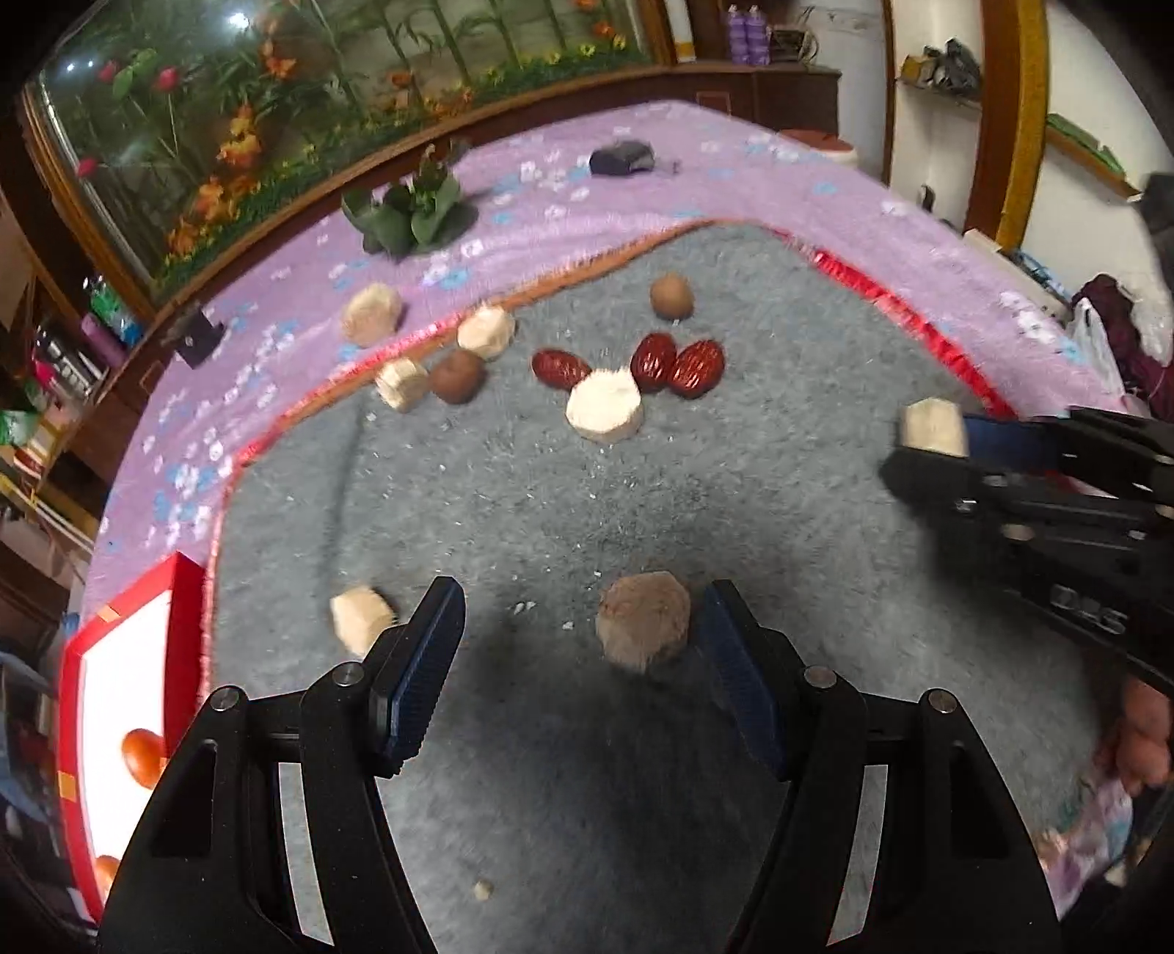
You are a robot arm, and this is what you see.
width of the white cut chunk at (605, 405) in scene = 30 mm.
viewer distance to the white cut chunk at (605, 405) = 173 mm.
